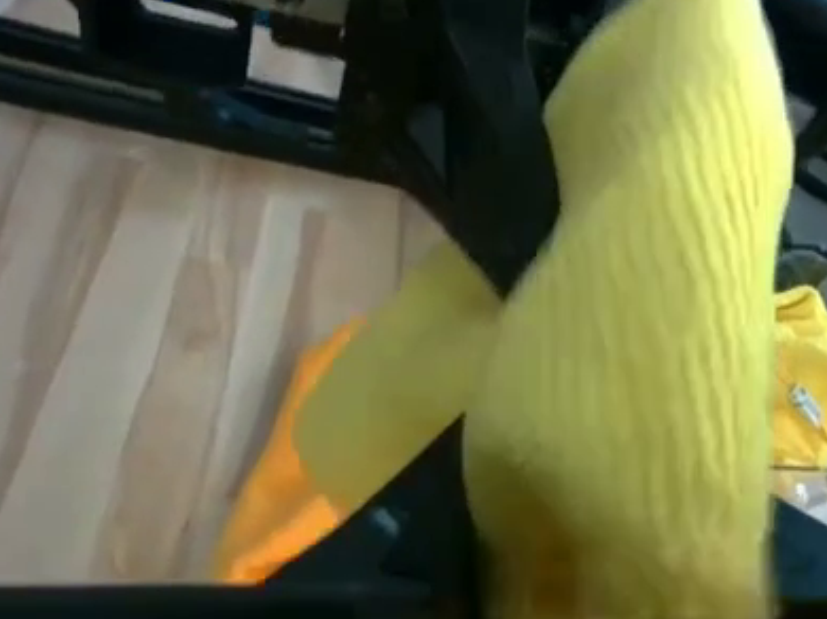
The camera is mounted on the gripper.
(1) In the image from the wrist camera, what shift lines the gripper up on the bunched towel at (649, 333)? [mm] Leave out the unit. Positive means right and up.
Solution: (5, 30)
